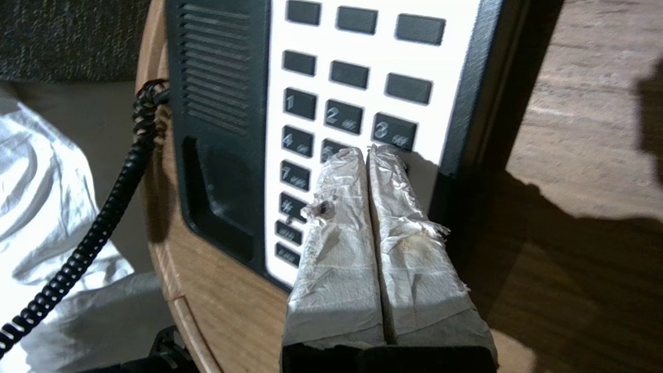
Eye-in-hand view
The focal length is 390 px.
What distance separates the point at [31, 185] from the camera? Roughly is fine. Spell it out.
Nineteen inches.
Say which is nearer to the lens: the point at [241, 180] or the point at [43, 76].
The point at [241, 180].
How far from the camera would you say the point at [279, 116] is? Roughly is fine. Spell it out.
Six inches.
Estimate the distance from the camera to the point at [537, 64]. Roughly is fine. Spell it out.
Five inches.
